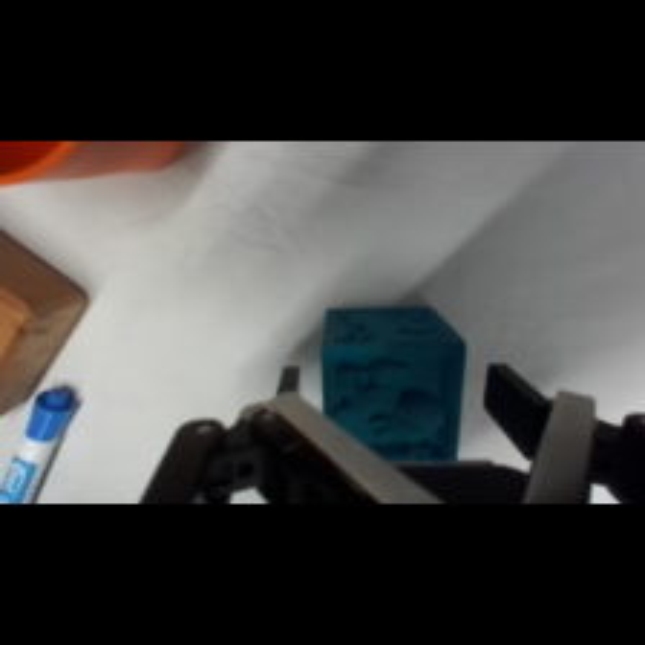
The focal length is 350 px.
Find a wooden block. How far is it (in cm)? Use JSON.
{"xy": [41, 306], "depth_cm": 15.5}
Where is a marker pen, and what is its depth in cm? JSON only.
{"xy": [56, 410], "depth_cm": 18.8}
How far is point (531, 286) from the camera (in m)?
0.172
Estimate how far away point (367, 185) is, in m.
0.162
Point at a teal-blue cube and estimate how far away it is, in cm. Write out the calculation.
Position in the image: (393, 378)
Endpoints: (323, 385), (462, 385)
Size in the image = 462 - 323 = 139 px
True size: about 5.4 cm
Distance = focal length * true size / size in the image = 350 * 5.4 / 139 = 13.6 cm
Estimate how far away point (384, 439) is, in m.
0.143
